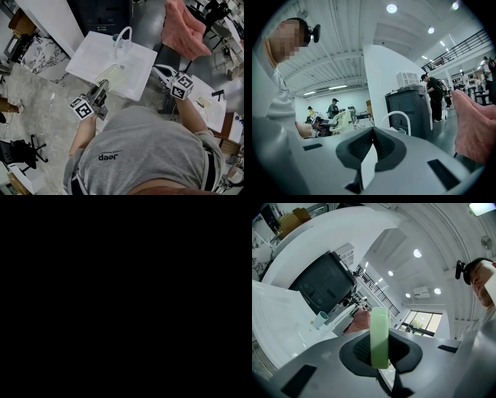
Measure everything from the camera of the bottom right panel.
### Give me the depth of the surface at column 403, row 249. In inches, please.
148.4 inches.

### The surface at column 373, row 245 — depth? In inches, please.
200.8 inches.

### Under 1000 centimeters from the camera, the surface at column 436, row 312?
Yes.

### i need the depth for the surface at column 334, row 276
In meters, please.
0.640 meters.

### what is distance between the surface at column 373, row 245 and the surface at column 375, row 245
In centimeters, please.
27.6 centimeters.

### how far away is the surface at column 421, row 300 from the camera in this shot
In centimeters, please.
543.1 centimeters.

